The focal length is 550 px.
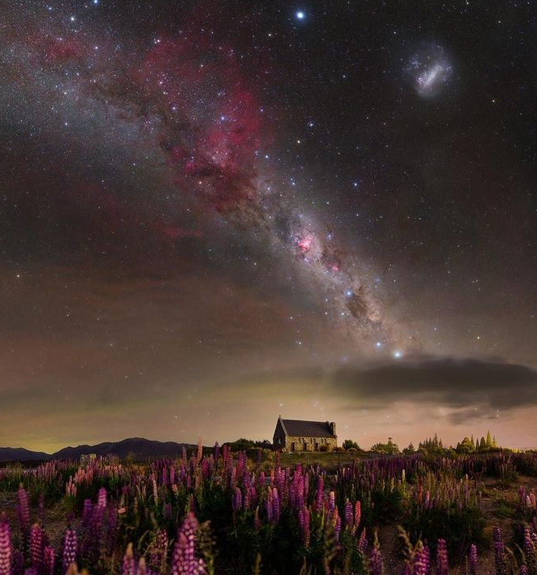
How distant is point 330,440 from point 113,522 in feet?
150

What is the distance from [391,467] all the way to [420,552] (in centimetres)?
1061

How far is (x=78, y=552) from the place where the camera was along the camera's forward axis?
5.43 metres

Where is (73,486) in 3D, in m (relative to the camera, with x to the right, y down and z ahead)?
(-3.83, 3.97, 11.00)

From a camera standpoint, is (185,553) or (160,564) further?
(160,564)

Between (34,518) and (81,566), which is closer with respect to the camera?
(81,566)

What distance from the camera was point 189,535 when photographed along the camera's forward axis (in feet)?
11.4

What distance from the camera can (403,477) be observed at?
1186 cm

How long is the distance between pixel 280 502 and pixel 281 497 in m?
0.31

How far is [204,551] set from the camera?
4.01 meters

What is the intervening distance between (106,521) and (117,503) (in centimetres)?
184

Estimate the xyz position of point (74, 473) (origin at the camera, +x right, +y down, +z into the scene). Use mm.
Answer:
(-4918, 4790, 14206)

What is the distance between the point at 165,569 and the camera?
14.4 feet

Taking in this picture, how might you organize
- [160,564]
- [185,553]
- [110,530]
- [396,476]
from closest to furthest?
[185,553] < [160,564] < [110,530] < [396,476]

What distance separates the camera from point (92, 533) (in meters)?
5.59

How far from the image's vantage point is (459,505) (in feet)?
31.7

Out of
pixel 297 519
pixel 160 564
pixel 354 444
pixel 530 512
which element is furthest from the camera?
pixel 354 444

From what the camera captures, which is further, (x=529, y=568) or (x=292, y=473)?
(x=292, y=473)

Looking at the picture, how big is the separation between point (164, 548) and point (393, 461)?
13073 mm

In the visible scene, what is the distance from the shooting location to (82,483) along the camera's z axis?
1149cm

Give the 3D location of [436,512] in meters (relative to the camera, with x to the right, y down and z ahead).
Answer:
(2.99, 4.03, 9.41)

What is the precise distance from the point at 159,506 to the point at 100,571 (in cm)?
298

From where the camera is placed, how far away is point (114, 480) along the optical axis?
435 inches
